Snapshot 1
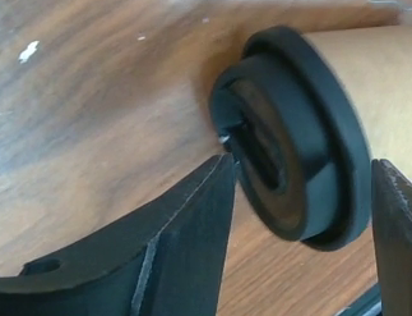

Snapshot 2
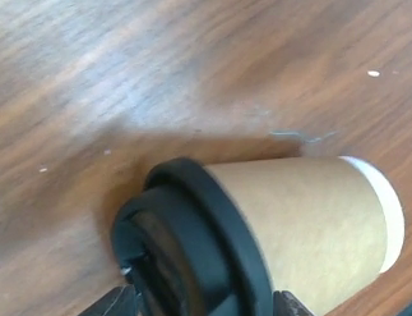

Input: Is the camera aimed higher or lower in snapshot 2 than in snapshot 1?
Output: higher
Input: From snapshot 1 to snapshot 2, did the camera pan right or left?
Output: right
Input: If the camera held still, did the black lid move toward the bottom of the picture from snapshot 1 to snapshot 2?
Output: yes
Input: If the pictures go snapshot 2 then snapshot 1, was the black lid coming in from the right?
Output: no
